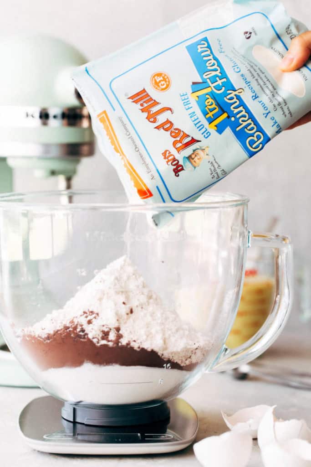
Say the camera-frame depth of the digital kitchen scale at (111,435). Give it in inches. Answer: 35.0 inches
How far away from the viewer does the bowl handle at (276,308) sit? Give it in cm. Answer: 95.6 centimetres
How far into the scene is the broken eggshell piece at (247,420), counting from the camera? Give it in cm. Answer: 96.5 centimetres
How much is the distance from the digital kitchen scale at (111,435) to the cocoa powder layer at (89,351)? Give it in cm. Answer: 8.0 centimetres
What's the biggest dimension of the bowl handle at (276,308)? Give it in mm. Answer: 126 millimetres
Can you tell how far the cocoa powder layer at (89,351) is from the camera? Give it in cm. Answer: 87.4 centimetres
